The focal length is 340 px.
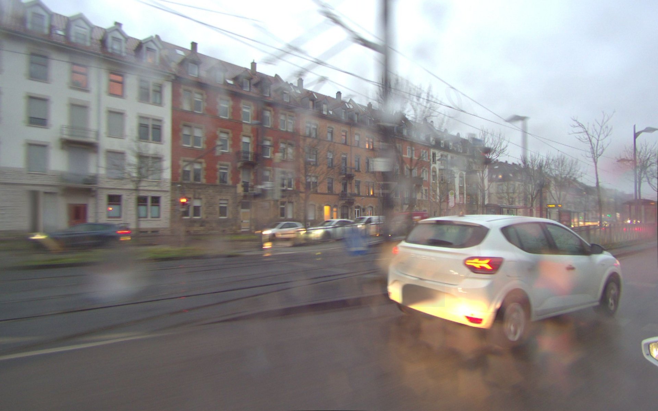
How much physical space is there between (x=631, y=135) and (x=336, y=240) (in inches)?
870

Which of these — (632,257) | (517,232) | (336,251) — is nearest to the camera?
(517,232)

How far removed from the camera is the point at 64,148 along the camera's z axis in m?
27.5

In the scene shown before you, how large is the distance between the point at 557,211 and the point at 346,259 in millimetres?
54821

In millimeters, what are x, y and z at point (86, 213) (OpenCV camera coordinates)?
(-20644, 410, 28410)

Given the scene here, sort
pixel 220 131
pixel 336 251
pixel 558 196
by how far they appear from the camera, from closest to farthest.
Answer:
pixel 336 251 < pixel 220 131 < pixel 558 196

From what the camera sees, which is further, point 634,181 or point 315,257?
point 634,181

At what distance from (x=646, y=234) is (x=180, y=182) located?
37.5 metres

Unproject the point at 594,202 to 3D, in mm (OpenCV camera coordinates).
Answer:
(12560, -244, 16108)

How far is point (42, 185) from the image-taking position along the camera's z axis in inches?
1045

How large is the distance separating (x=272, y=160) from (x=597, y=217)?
50.9ft

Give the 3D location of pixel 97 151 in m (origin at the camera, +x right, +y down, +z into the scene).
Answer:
(-20.07, -4.64, 28.93)

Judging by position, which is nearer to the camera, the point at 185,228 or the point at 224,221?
the point at 185,228

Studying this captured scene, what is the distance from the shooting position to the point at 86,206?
28438 millimetres

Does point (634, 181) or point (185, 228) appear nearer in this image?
point (634, 181)

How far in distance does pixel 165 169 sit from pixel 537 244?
112 ft

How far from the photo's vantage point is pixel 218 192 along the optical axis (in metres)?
36.0

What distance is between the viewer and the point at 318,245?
6763 millimetres

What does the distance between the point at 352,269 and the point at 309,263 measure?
0.87 metres

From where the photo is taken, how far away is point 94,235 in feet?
61.3

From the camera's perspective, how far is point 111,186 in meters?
29.6

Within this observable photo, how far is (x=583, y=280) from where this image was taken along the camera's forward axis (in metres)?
4.72

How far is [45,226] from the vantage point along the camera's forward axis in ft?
87.7
